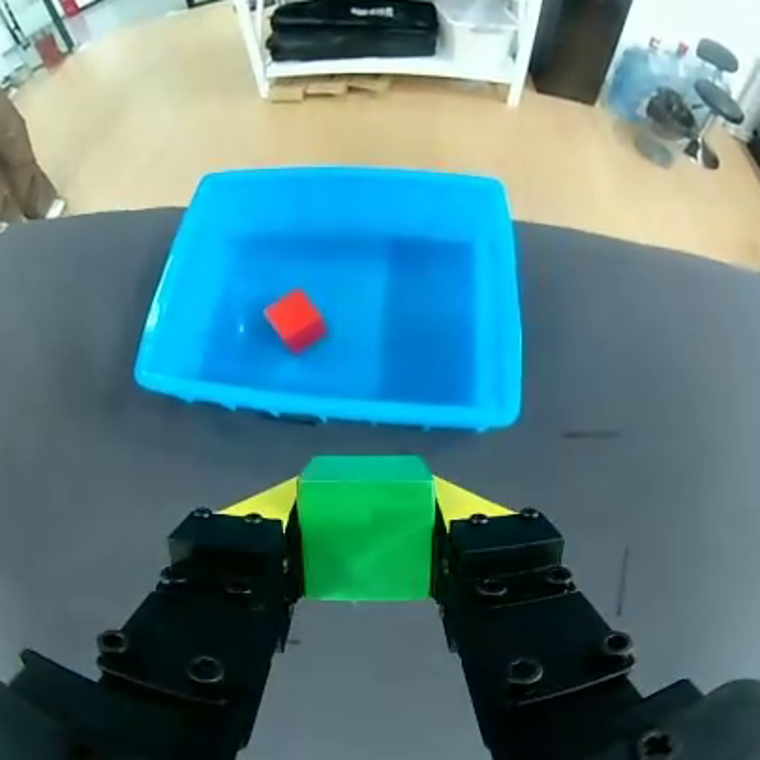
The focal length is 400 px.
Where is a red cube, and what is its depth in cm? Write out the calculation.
Pixel: (295, 318)
Endpoints: (278, 334), (316, 307)
Apparent span = sqrt((316 - 278)^2 + (334 - 307)^2) = 47 px
True span: about 3.2 cm
Depth = focal length * true span / apparent span = 400 * 3.2 / 47 = 27.2 cm
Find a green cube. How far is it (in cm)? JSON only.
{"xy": [366, 533], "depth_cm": 9.2}
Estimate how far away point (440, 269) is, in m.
0.307
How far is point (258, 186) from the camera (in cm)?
26.6
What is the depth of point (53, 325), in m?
0.300
